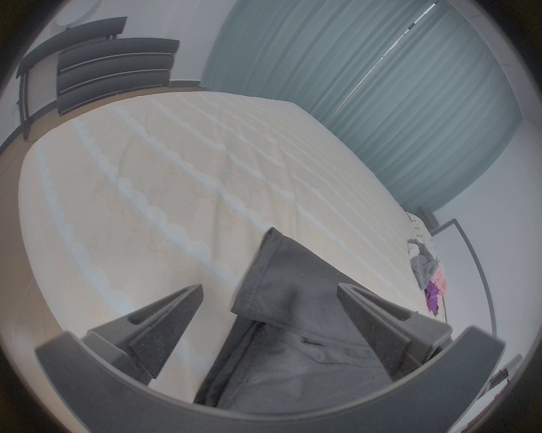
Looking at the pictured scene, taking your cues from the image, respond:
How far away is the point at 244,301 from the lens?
0.121 metres

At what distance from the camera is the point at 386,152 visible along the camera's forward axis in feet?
3.858

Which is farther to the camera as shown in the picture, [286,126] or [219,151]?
[286,126]

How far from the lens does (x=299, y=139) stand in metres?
0.455

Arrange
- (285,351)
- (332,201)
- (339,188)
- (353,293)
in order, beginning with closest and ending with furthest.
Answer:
(353,293)
(285,351)
(332,201)
(339,188)

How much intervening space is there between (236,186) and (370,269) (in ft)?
1.030

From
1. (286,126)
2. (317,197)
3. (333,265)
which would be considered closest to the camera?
(333,265)

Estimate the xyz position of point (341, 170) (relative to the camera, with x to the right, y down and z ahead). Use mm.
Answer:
(267, -172, 505)

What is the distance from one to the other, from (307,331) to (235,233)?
0.130 metres

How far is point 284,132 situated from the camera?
16.99 inches

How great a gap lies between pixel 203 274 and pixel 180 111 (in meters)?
0.316

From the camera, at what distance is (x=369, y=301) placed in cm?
6.4

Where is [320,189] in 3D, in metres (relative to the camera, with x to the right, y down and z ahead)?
(0.117, -0.064, 0.326)

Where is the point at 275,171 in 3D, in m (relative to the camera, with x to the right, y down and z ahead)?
(0.010, -0.084, 0.267)

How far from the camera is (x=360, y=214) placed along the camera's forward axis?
37.9 centimetres

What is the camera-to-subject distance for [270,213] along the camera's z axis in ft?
0.664

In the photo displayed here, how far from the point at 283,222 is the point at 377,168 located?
1.663m

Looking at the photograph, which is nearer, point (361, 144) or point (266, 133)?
point (266, 133)

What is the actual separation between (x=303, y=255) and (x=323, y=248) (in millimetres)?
63

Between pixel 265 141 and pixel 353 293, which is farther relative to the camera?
pixel 265 141

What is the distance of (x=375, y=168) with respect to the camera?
1.322 metres

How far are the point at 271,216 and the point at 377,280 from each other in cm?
27.5

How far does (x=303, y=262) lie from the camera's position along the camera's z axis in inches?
6.71
